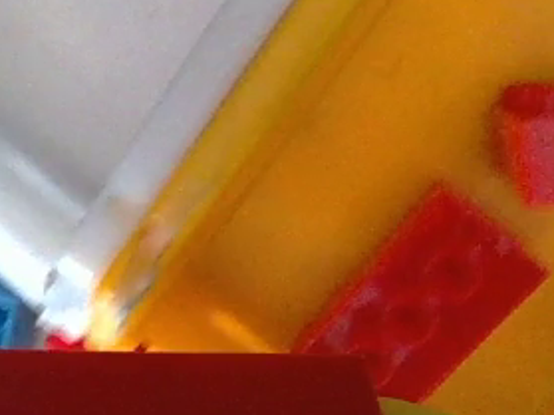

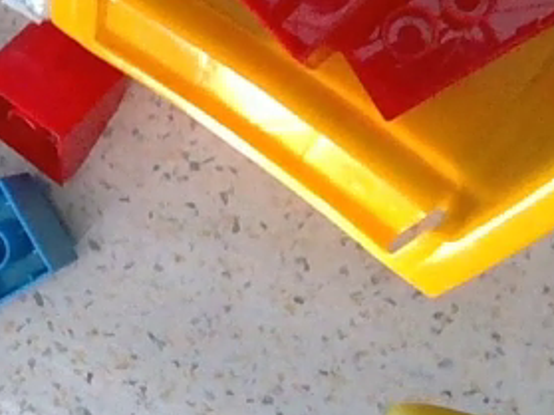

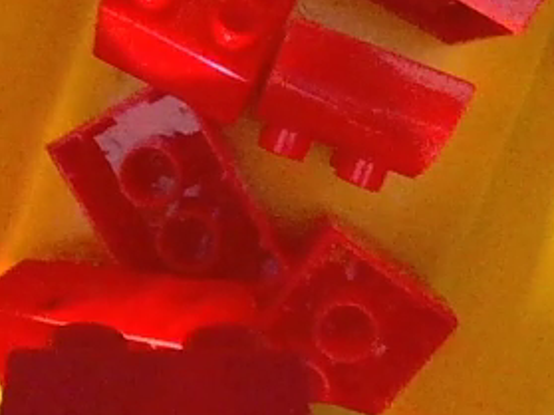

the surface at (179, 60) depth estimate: 14 centimetres
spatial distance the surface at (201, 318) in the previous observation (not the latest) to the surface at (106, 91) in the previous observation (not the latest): 7 centimetres
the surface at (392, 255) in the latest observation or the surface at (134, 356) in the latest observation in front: the surface at (134, 356) in the latest observation
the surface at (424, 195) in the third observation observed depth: 18 centimetres
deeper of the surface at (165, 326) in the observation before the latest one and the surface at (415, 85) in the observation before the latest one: the surface at (165, 326) in the observation before the latest one
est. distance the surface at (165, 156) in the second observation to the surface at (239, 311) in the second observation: 5 centimetres
